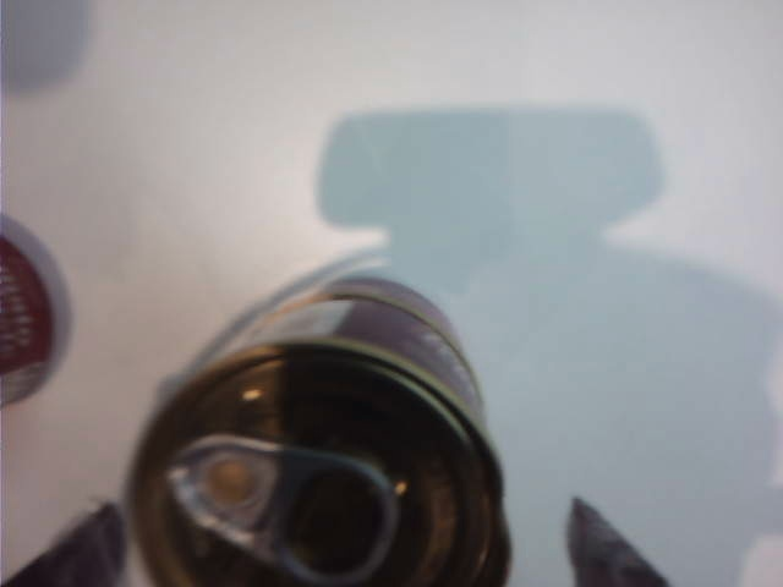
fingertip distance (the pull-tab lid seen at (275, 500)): 1.9 cm
